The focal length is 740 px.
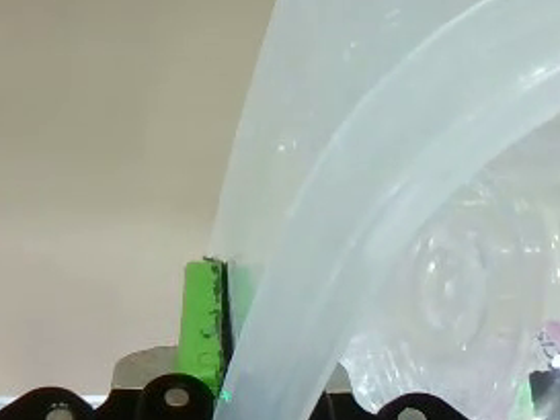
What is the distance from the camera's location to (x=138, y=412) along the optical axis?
10.3 cm

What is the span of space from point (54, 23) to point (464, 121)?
0.926 ft

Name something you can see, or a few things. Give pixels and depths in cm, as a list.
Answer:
- tub wall (351, 162): 9.3 cm

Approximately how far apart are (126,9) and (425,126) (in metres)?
0.27

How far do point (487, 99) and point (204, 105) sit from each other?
0.30 meters

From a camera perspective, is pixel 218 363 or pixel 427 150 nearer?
pixel 427 150

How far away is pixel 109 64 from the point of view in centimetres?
34.7

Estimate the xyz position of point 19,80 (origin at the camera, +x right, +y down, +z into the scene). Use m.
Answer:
(-0.124, -0.061, 0.337)

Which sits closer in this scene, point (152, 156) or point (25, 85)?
point (25, 85)

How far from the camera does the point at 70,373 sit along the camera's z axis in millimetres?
457

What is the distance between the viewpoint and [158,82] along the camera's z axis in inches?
14.17

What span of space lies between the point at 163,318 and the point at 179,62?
0.555 ft

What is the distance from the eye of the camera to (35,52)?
0.33 metres

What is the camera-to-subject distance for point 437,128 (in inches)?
3.43

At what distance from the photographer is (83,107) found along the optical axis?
1.167ft

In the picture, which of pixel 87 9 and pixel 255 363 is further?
pixel 87 9

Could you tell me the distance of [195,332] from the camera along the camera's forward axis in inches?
4.87

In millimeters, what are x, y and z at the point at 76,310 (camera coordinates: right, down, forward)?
(-119, 61, 428)
